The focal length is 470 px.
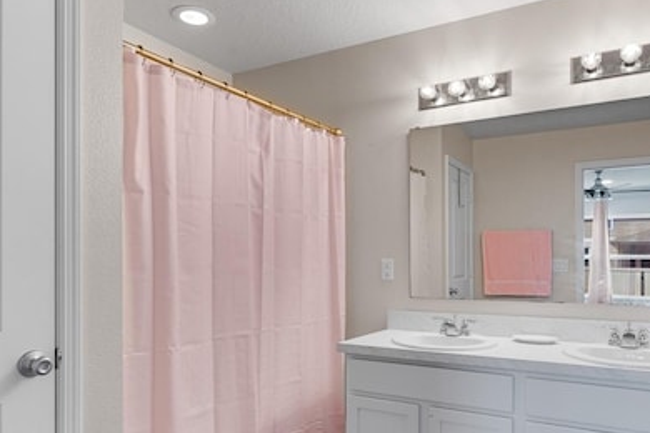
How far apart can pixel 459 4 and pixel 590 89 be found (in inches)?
29.8

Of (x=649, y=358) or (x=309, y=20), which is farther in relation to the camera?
(x=309, y=20)

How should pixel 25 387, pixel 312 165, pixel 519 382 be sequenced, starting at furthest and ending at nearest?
1. pixel 312 165
2. pixel 519 382
3. pixel 25 387

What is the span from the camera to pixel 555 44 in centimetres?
228

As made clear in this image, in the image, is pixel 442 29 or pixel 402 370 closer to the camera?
pixel 402 370

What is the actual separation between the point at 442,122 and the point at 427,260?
75 centimetres

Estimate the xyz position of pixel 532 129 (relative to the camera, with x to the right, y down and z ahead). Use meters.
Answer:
(1.03, -0.43, 2.30)

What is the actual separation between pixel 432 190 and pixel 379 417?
3.95ft

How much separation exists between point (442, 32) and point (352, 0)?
543 millimetres

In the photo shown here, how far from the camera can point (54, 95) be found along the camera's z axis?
1.19 m

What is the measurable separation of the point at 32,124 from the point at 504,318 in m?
2.05

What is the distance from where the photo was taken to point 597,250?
6.93 ft

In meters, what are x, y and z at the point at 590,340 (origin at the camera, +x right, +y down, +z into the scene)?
(1.22, 0.57, 2.04)

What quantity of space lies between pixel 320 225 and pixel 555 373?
1.39 metres

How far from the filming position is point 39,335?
1.12 m

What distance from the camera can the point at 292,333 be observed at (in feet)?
7.73

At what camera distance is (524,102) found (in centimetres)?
233

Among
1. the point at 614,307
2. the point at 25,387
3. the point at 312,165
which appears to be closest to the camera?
the point at 25,387

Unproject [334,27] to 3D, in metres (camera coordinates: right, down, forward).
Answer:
(0.06, -1.01, 2.64)

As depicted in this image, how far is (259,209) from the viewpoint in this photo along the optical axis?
7.22 ft

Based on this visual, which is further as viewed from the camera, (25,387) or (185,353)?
(185,353)

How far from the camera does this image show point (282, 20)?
2.59 metres

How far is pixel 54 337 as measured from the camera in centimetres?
114
